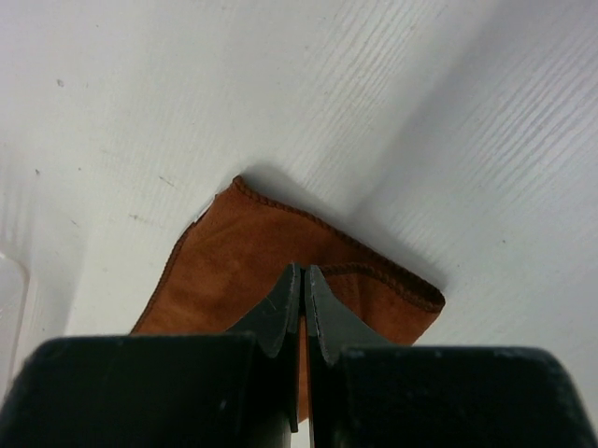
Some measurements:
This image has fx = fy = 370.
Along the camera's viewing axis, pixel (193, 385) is 0.031 m out.
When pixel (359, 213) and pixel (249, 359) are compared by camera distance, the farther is pixel (359, 213).
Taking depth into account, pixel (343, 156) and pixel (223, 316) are 0.151 m apart.
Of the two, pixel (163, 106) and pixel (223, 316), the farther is pixel (223, 316).
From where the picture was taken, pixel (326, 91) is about 0.176 m away.
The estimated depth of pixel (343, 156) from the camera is 0.188 m.
